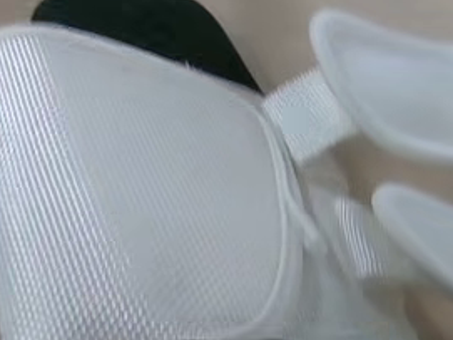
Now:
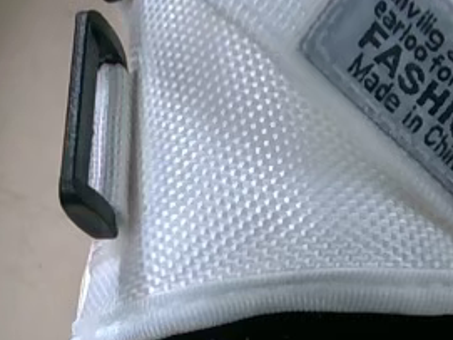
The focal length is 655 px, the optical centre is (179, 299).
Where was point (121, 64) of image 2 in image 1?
out of view
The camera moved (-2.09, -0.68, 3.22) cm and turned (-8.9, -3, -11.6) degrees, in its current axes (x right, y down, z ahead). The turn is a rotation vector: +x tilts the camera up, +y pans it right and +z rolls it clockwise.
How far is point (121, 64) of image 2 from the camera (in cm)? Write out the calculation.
In image 1: out of view, so can't triangulate
Estimated depth ≈ 10.2 cm
